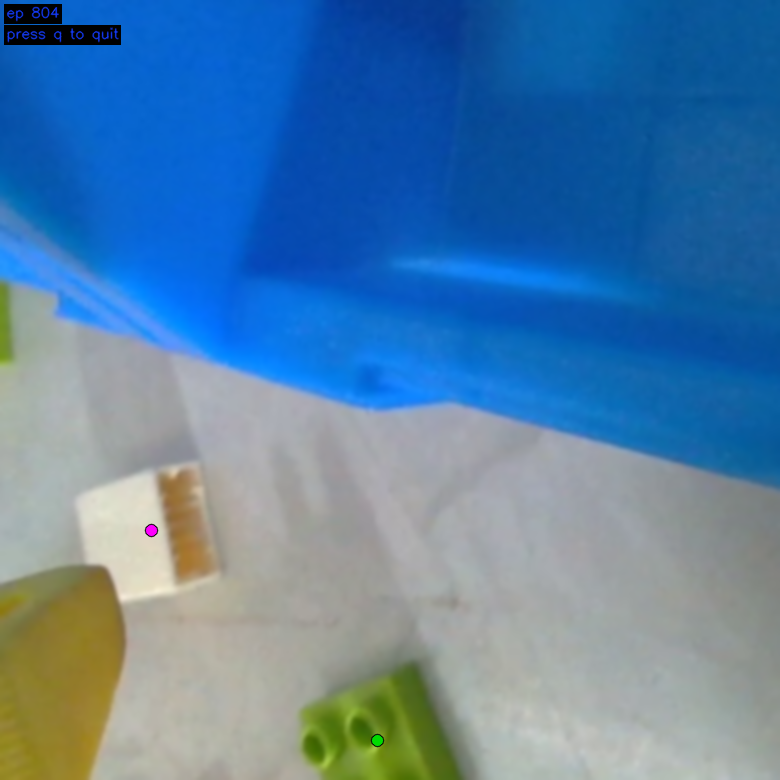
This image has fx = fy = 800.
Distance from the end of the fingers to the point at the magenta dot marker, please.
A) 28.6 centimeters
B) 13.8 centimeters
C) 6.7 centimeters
B
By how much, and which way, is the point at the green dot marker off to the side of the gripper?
Left by 1.6 centimeters.
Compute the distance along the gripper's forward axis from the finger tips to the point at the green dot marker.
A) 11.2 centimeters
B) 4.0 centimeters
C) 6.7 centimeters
B
